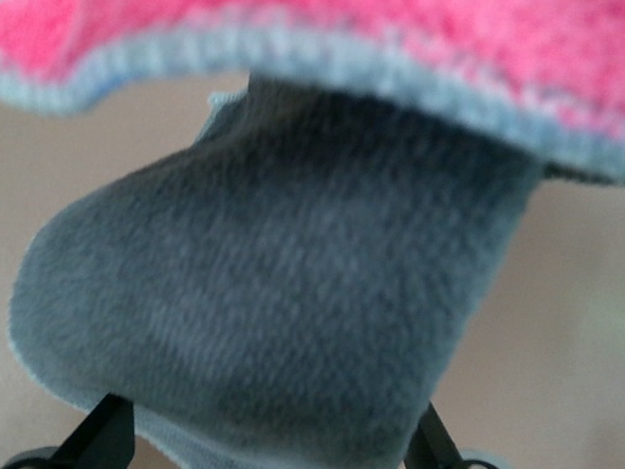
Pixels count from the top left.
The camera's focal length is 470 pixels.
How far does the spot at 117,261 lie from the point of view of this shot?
roughly 11.7 centimetres
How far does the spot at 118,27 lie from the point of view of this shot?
roughly 5.5 centimetres
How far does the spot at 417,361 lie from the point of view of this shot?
roughly 10.0 centimetres
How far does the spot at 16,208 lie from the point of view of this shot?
roughly 27.8 centimetres
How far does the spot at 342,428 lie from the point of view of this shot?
roughly 11.3 centimetres
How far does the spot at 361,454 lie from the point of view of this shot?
roughly 11.7 centimetres
